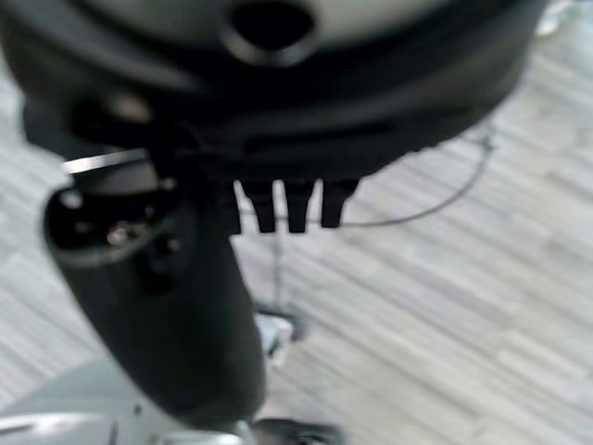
From where the camera stands, is the surface at <342, 193> or the surface at <309, 177> closer?

the surface at <309, 177>

From where the camera stands, is the surface at <163, 314> or the surface at <423, 74> closer?

the surface at <423, 74>

From where the camera stands, is the surface at <226, 334> or the surface at <195, 255> closer?

the surface at <195, 255>

I'd like the distance from the camera to the surface at <531, 104>.

64.0 centimeters

